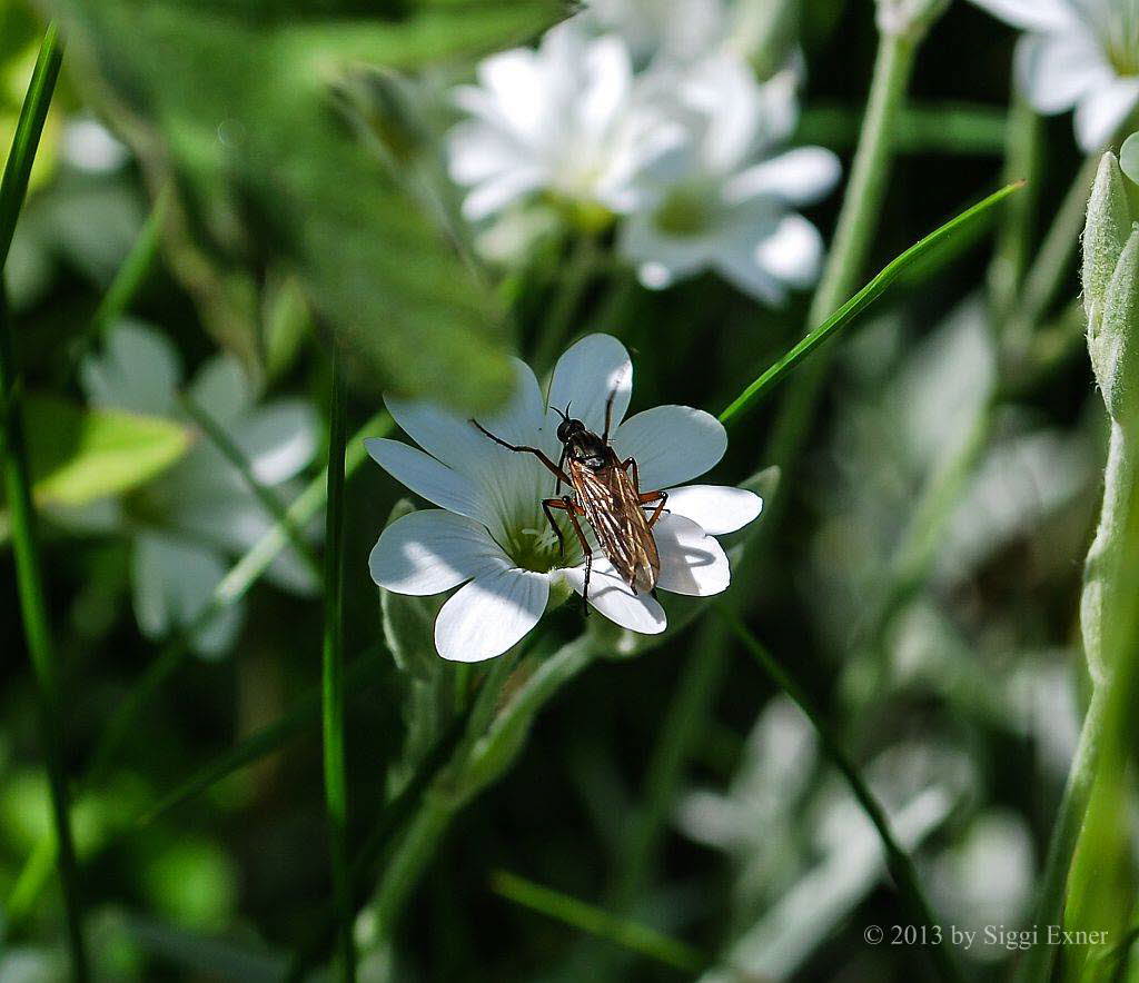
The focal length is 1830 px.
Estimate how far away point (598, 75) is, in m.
0.133
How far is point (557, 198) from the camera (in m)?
0.135
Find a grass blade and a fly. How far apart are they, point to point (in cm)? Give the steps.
Grass blade: pixel (857, 307), depth ≈ 9.5 cm
Fly: pixel (602, 500), depth ≈ 9.7 cm
Gap across the image ≈ 1.7 cm
Depth gap = 9.7 − 9.5 = 0.2 cm
Straight-line distance = √(gap across the image² + depth gap²) = √(1.7² + 0.2²) = 1.7 cm
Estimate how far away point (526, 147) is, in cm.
13.2
